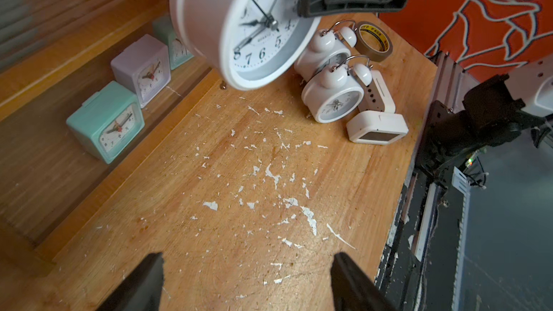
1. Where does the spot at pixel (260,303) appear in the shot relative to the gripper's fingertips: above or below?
The spot at pixel (260,303) appears below the gripper's fingertips in the shot.
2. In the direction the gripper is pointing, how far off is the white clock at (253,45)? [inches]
3.7 in in the pointing direction.
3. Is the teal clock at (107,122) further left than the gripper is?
Yes.
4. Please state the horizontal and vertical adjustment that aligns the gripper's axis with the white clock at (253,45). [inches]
The gripper should go 0.2 in right and 2.5 in up.
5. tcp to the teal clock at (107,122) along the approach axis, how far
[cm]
14.4 cm from the fingertips.
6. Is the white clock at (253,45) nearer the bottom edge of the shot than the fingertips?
No.
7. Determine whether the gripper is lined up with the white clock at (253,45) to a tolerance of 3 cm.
No.
